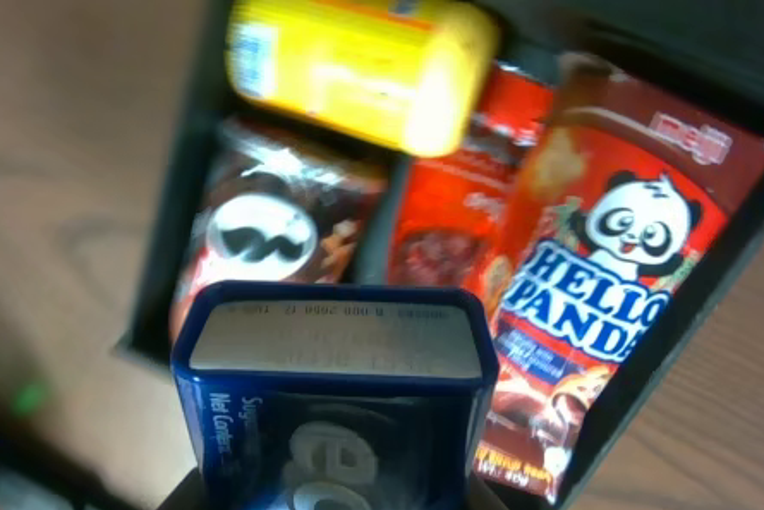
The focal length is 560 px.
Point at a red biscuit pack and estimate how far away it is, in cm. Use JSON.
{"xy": [639, 174], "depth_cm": 16.4}
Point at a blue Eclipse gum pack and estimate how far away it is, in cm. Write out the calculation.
Pixel: (335, 375)
Edge pixels: (196, 449), (472, 449)
Size in the image = 472 - 196 = 276 px
True size ≈ 3.5 cm
Distance = focal length × true size / size in the image = 560 × 3.5 / 276 = 7.1 cm
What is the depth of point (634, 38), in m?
0.156
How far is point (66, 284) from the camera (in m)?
0.340
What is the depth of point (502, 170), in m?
0.227
